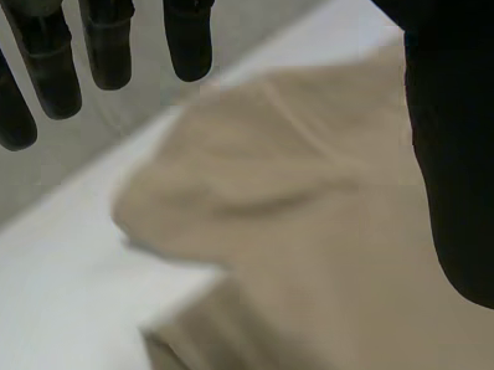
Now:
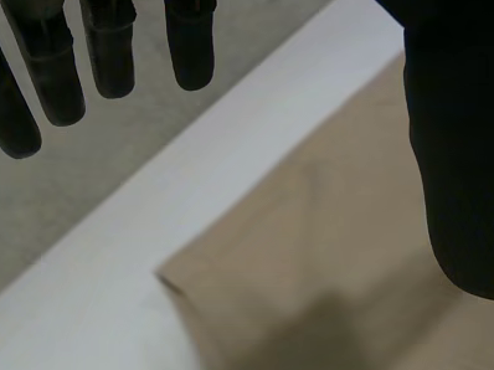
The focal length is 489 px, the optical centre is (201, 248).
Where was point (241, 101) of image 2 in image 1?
[166, 128]
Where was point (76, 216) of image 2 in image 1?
out of view
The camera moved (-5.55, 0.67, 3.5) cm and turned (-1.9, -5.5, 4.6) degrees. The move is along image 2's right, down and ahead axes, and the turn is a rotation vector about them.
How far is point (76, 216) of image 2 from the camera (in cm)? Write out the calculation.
In image 1: out of view, so can't triangulate
Depth ≈ 73.2 cm
